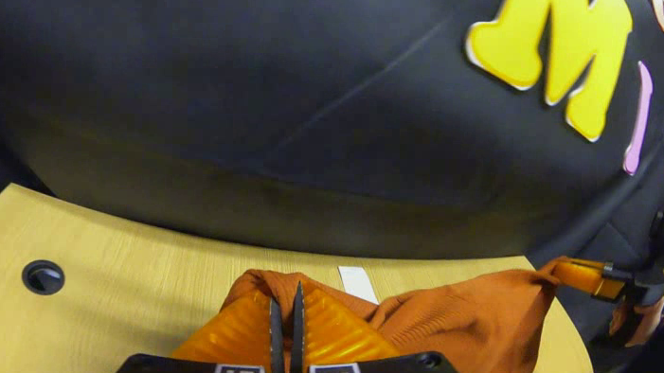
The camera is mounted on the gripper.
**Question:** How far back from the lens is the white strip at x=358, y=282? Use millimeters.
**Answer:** The camera is separated from the white strip at x=358, y=282 by 415 millimeters.

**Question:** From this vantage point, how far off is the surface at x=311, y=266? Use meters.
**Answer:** In this image, the depth of the surface at x=311, y=266 is roughly 0.408 meters.

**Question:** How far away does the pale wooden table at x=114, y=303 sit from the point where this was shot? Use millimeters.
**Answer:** The range from the camera to the pale wooden table at x=114, y=303 is 237 millimeters.

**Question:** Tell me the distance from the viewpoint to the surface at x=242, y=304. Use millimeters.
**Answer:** The distance from the camera to the surface at x=242, y=304 is 109 millimeters.

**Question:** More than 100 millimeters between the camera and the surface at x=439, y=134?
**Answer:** Yes

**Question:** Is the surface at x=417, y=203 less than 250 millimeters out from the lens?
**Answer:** No

